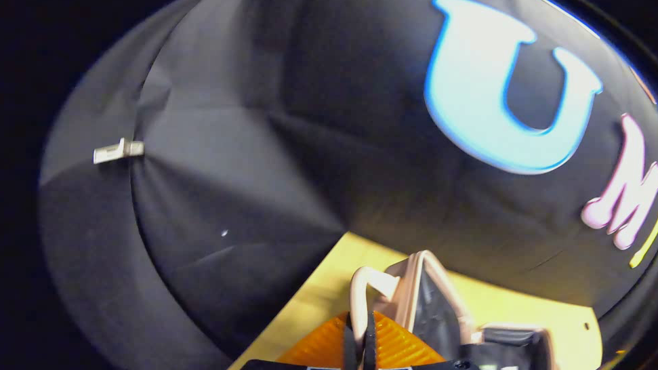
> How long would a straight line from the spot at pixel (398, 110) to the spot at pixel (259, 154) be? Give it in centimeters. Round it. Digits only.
27
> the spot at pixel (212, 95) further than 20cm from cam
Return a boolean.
True
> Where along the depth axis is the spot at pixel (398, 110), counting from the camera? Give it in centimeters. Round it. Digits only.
30
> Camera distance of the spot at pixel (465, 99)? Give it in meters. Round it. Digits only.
0.24
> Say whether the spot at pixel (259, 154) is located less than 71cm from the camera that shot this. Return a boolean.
True
